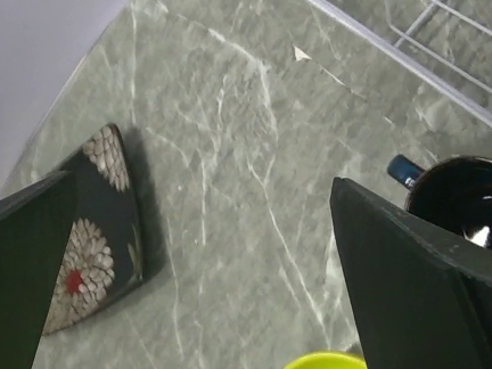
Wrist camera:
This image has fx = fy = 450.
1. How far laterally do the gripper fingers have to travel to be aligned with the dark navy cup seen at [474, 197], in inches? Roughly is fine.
6 inches to the right.
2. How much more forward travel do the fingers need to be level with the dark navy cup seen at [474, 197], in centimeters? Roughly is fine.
5 centimeters.
